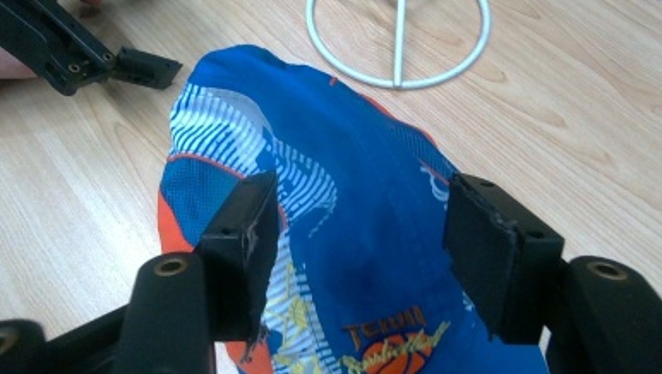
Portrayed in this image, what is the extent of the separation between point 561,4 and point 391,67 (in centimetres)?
14.6

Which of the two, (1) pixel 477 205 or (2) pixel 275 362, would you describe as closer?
(1) pixel 477 205

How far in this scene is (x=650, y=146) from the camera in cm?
24.7

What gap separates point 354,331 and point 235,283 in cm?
8.3

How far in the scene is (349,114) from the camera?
136mm

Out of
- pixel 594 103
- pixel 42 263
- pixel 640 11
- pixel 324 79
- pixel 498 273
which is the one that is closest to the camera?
pixel 498 273

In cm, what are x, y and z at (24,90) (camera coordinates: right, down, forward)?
(-22.1, -7.0, 26.3)

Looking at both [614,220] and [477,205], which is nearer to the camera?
[477,205]

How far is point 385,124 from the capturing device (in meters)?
0.14

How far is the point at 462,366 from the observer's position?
0.16 meters

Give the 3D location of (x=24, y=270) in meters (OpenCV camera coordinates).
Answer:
(-0.185, 0.050, 0.221)

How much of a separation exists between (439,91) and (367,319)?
0.592 feet

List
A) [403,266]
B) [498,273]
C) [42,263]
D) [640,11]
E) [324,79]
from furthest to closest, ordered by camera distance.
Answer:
[640,11], [42,263], [324,79], [403,266], [498,273]

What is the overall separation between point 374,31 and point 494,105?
102mm

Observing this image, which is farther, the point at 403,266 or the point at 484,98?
the point at 484,98

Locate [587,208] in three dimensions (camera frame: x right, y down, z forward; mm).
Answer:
(160, 13, 234)

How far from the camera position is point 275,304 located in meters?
0.16

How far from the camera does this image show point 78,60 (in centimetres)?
20.9

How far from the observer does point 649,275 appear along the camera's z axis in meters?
0.22

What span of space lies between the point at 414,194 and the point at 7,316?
0.799 ft

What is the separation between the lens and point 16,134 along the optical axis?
251 mm

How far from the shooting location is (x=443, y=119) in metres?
0.26

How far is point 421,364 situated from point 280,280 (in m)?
0.07
